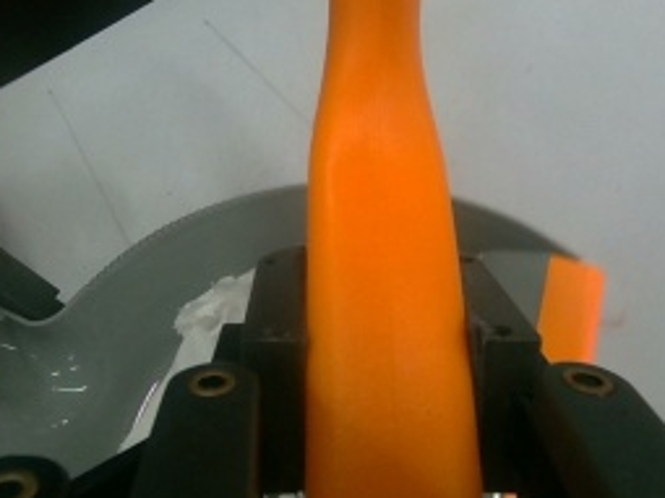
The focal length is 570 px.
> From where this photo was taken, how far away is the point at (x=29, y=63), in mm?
Maybe 354 mm.
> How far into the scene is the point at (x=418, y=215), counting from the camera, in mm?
Roughly 89 mm.
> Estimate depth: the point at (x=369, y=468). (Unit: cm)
Approximately 7.1 cm.
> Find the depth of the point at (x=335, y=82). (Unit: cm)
The camera is 10.3 cm from the point at (x=335, y=82).
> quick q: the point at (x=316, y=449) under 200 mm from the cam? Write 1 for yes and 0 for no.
1
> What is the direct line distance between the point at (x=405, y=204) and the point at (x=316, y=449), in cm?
Around 3.9 cm.
